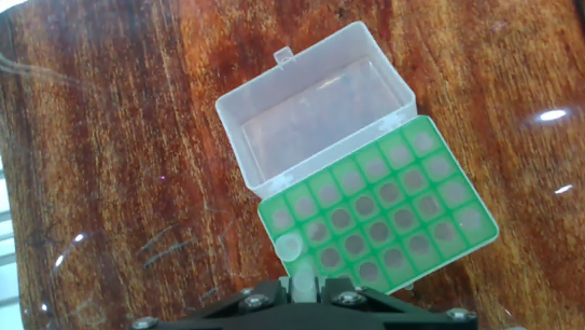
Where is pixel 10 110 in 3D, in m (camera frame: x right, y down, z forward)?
(-0.268, -0.052, 0.474)

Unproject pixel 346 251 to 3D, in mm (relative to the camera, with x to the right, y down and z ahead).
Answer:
(33, 52, 294)

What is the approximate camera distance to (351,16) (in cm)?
43.6

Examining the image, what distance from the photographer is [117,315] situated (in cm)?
45.1

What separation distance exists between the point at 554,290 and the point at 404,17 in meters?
0.267

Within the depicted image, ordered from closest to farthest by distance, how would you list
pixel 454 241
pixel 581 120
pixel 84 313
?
pixel 454 241 < pixel 581 120 < pixel 84 313

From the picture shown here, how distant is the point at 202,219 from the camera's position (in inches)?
17.56

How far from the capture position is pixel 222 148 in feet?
1.465

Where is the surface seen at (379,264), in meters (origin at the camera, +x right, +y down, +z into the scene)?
(0.052, 0.060, 0.292)

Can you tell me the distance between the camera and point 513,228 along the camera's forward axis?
411 mm

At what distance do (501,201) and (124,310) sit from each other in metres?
0.347

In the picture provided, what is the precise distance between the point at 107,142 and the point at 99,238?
0.289 ft

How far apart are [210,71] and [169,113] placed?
54mm

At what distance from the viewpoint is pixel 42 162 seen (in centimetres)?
46.7

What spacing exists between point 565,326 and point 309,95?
28.7 centimetres

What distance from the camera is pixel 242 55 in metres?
0.448

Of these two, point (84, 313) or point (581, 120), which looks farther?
point (84, 313)

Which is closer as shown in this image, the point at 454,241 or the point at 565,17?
the point at 454,241

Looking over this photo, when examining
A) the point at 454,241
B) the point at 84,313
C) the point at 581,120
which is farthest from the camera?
the point at 84,313

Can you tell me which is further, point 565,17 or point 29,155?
point 29,155

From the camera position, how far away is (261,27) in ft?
1.465

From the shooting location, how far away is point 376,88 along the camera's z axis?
38.1 centimetres

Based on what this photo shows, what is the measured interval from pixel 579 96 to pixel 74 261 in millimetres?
470
